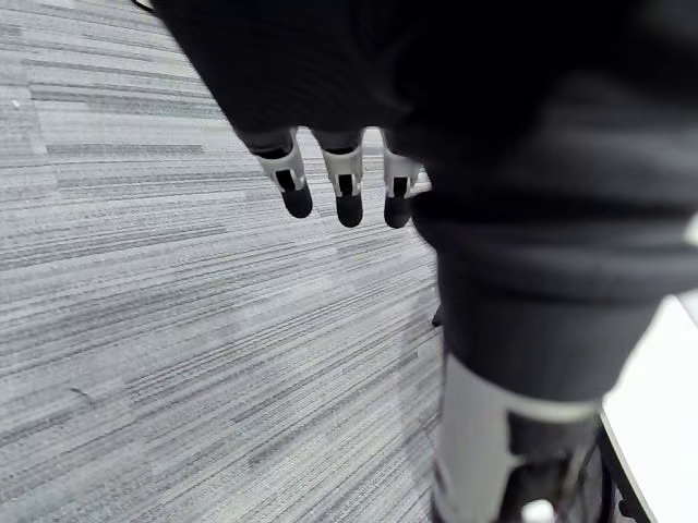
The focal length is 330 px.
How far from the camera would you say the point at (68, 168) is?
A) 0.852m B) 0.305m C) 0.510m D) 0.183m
C

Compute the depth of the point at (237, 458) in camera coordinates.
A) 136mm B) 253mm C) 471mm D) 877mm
C

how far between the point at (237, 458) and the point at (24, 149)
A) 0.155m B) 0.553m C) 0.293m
B

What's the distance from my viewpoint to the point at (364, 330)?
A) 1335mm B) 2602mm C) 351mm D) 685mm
D

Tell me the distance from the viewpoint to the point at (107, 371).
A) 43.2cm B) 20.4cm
A

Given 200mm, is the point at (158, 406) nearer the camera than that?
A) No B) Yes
A

